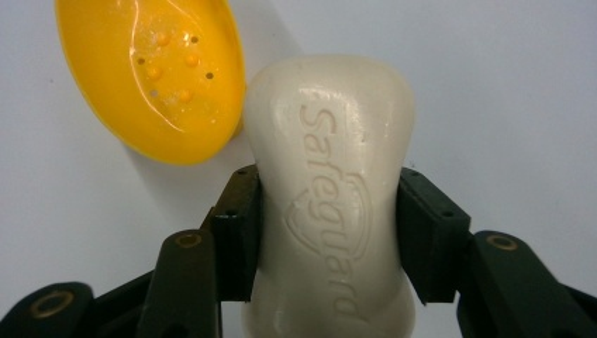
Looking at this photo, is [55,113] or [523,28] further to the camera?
[523,28]

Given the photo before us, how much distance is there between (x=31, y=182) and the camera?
17.2 cm

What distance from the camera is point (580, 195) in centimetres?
20.2

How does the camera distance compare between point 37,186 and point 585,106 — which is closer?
point 37,186

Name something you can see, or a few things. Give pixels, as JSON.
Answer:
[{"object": "smooth soap", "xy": [331, 190]}]

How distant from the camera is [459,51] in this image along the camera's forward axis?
0.698ft

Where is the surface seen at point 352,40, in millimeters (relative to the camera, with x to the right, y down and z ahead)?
(37, -87, 207)

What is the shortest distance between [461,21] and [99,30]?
0.228 metres

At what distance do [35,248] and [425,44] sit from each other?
10.66 inches

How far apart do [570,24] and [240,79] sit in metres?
0.249

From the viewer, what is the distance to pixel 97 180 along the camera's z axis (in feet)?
0.580

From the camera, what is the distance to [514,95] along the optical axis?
0.211m

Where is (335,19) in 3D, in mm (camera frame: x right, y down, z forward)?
(26, -102, 209)

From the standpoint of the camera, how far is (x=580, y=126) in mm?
211

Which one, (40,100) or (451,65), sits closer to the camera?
(40,100)

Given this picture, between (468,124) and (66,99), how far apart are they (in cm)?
25.4

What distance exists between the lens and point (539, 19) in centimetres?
22.4

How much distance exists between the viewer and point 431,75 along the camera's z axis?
20.8 cm
